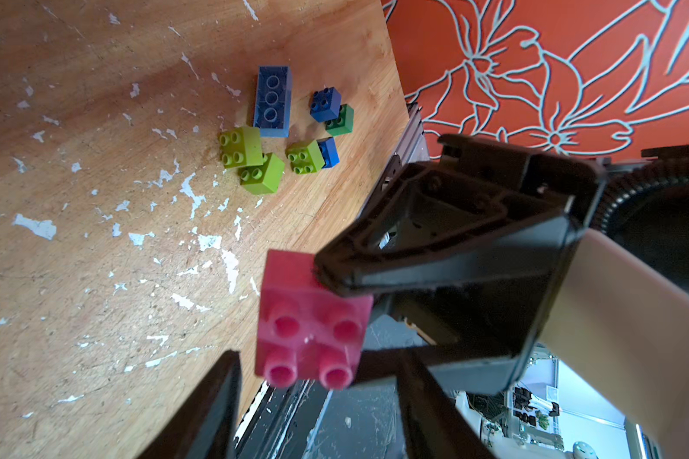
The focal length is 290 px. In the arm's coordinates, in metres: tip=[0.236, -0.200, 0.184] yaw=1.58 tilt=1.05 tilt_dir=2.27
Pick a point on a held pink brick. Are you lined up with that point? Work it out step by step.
Held pink brick: pixel (310, 307)
Going straight down, the gripper lands at: (317, 363)
Offset right in the picture: about -0.008 m
Offset up in the picture: about 0.019 m
Picture right, in the arm's axes = (cos(yaw), sin(yaw)) = (cos(1.58), sin(1.58)) = (-0.009, 1.000)
Picture up, in the arm's axes = (-sin(yaw), cos(yaw)) = (-1.000, -0.009)
Move = offset right * picture right + offset up * picture up = -0.008 * (-0.009, 1.000) + 0.019 * (-1.000, -0.009) = (-0.019, -0.008) m
New position = tip + move = (0.236, -0.200) + (-0.019, -0.008) = (0.217, -0.208) m
Distance to move = sqrt((-0.019)^2 + (-0.008)^2) = 0.021 m
Lined up (within 0.02 m)? 0.021 >= 0.02, so no
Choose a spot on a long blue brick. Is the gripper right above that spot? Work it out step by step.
Long blue brick: pixel (272, 101)
Going straight down, the gripper lands at: (317, 363)
Offset right in the picture: about 0.121 m (measured in the arm's xy plane; from this camera angle, the point appears left of the landing spot)
Offset up in the picture: about 0.167 m
Picture right, in the arm's axes = (cos(yaw), sin(yaw)) = (cos(1.58), sin(1.58)) = (-0.009, 1.000)
Picture up, in the arm's axes = (-sin(yaw), cos(yaw)) = (-1.000, -0.009)
Move = offset right * picture right + offset up * picture up = 0.121 * (-0.009, 1.000) + 0.167 * (-1.000, -0.009) = (-0.168, 0.119) m
New position = tip + move = (0.236, -0.200) + (-0.168, 0.119) = (0.068, -0.081) m
Distance to move = sqrt((-0.168)^2 + 0.119^2) = 0.206 m
Lined up (within 0.02 m)? 0.206 >= 0.02, so no
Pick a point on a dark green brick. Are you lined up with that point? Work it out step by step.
Dark green brick: pixel (341, 119)
Going straight down, the gripper lands at: (317, 363)
Offset right in the picture: about 0.238 m
Offset up in the picture: about 0.183 m
Picture right, in the arm's axes = (cos(yaw), sin(yaw)) = (cos(1.58), sin(1.58)) = (-0.009, 1.000)
Picture up, in the arm's axes = (-sin(yaw), cos(yaw)) = (-1.000, -0.009)
Move = offset right * picture right + offset up * picture up = 0.238 * (-0.009, 1.000) + 0.183 * (-1.000, -0.009) = (-0.185, 0.236) m
New position = tip + move = (0.236, -0.200) + (-0.185, 0.236) = (0.051, 0.036) m
Distance to move = sqrt((-0.185)^2 + 0.236^2) = 0.300 m
Lined up (within 0.02 m)? 0.300 >= 0.02, so no
